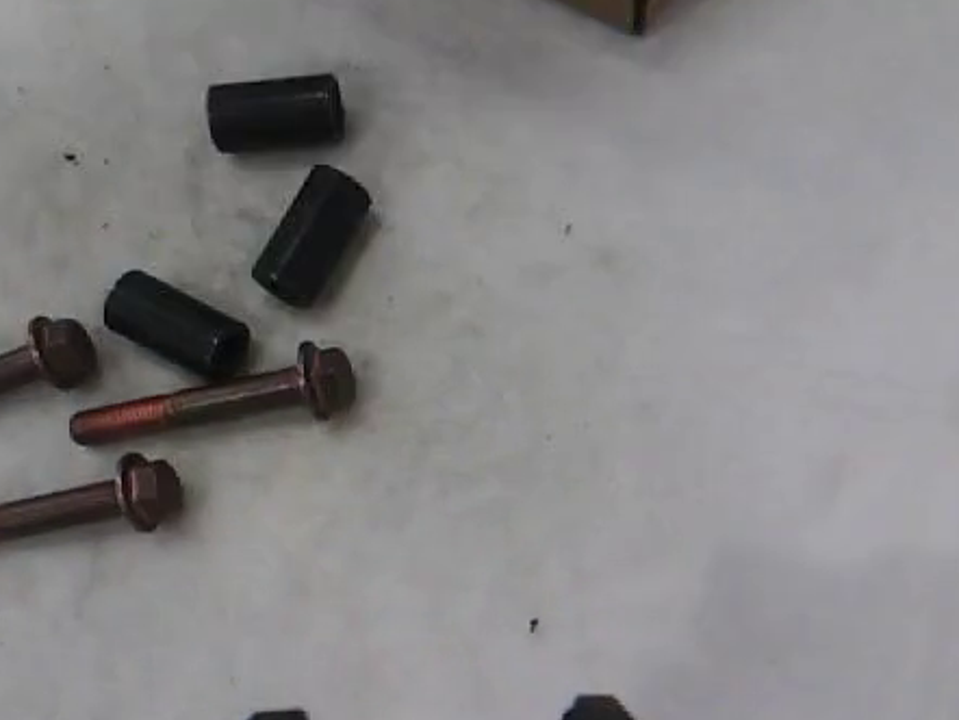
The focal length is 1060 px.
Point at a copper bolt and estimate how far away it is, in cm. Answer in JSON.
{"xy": [317, 382], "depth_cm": 26.3}
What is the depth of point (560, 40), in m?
0.30
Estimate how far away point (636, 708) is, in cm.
24.9
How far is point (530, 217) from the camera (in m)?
0.28
